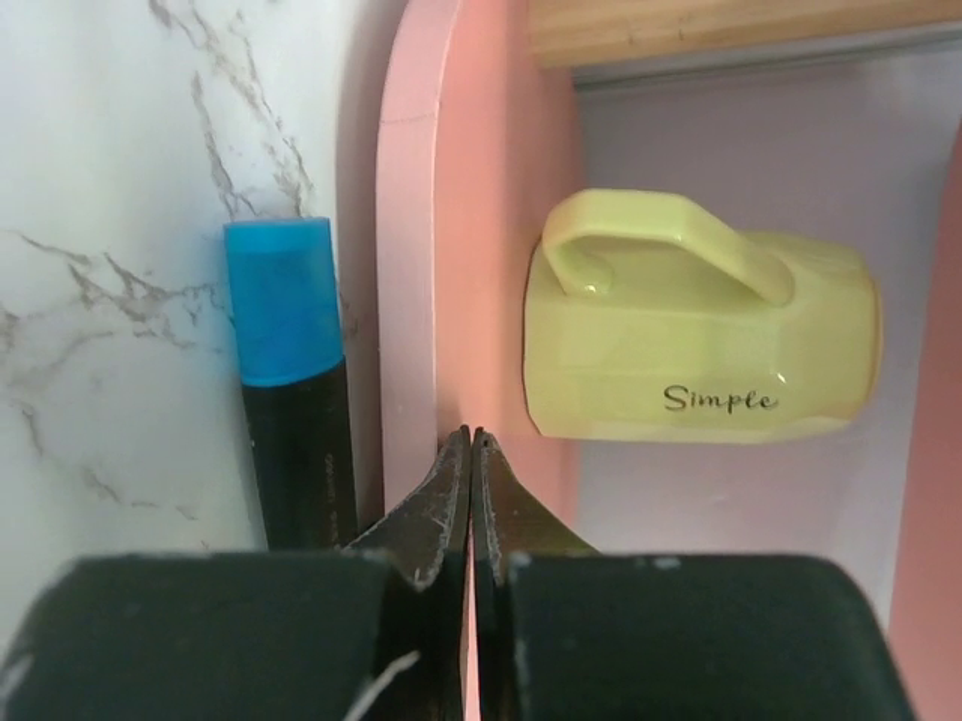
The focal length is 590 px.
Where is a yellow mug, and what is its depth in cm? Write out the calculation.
Position in the image: (677, 326)
Endpoints: (525, 312), (881, 322)
Apparent size = √((881 - 525)² + (322 - 312)²) = 356 px
Actual size ≈ 11.1 cm
Depth = focal length × actual size / apparent size = 590 × 11.1 / 356 = 18.4 cm
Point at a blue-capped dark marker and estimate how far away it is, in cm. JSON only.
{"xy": [278, 259], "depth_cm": 11.7}
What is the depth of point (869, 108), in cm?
27.3
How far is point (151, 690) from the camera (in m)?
0.030
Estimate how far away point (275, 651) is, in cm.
3.1
